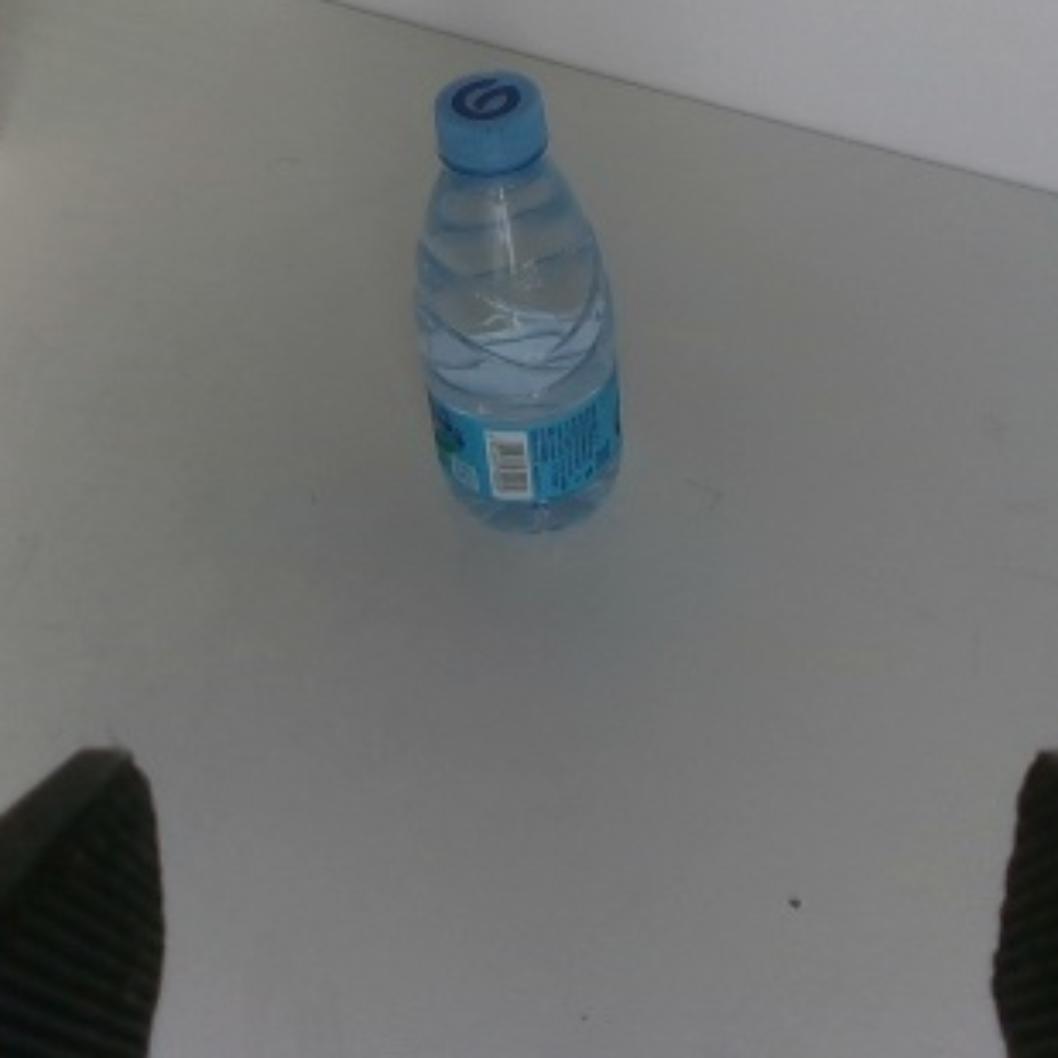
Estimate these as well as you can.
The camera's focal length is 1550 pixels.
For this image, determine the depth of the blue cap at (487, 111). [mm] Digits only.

437

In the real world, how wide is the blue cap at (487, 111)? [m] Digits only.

0.030

